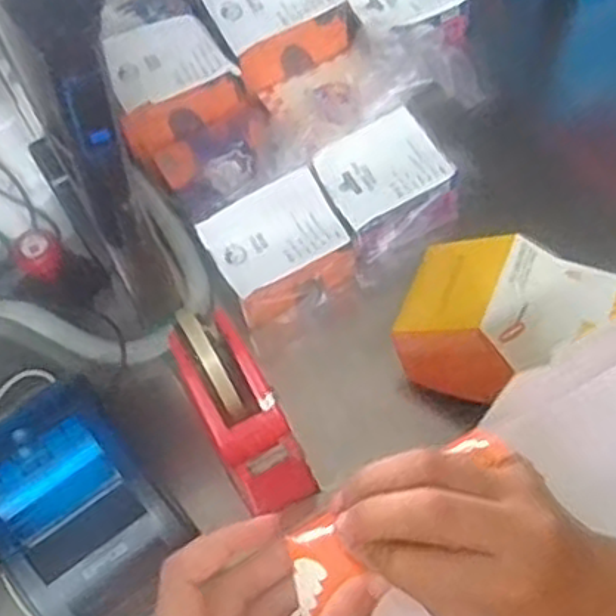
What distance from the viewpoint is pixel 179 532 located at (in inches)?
24.64

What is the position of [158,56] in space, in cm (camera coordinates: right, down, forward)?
(-13.0, -21.6, 79.6)

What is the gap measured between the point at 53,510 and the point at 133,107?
35.0 centimetres

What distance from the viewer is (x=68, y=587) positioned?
23.42 inches

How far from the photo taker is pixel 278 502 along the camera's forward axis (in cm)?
67.3

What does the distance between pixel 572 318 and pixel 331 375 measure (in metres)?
0.21

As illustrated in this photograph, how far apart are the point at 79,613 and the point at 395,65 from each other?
50.8cm

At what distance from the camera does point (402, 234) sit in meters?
0.79

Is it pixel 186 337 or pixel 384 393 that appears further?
pixel 384 393

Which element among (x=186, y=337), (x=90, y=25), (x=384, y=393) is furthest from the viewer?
(x=384, y=393)

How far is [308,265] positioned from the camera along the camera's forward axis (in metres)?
0.74

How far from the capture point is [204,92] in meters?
0.82

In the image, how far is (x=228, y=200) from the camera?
777 millimetres

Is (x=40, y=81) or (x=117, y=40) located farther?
(x=117, y=40)

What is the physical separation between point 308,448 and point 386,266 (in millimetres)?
189

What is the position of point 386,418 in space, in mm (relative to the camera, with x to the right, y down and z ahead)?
(66, 94, 722)

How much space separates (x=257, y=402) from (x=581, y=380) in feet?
0.84

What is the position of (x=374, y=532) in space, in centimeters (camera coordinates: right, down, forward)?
(2.4, 8.2, 31.1)

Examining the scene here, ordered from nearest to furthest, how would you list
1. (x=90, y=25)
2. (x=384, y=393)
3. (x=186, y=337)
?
(x=90, y=25), (x=186, y=337), (x=384, y=393)

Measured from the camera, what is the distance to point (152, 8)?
0.81 meters

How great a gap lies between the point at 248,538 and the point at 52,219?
0.53 metres

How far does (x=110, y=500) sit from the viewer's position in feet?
2.05

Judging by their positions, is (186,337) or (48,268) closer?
(186,337)
